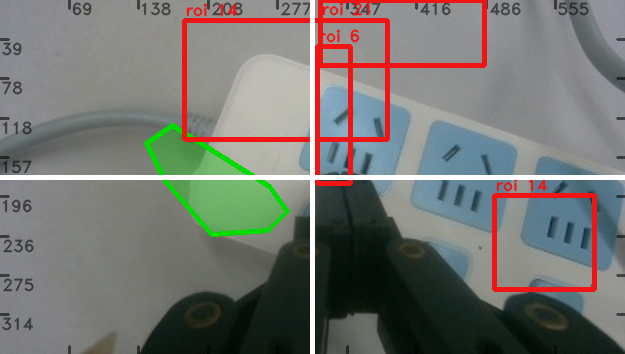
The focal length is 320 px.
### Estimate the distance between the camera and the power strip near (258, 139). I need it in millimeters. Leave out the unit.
117

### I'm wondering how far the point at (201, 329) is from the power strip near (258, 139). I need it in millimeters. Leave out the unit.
75

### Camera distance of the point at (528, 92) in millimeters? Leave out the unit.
154

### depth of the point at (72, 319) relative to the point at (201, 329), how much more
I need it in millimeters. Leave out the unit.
80

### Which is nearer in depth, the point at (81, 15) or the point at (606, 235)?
point at (606, 235)

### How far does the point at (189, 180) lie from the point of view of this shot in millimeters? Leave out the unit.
142

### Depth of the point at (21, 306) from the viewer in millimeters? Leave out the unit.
133

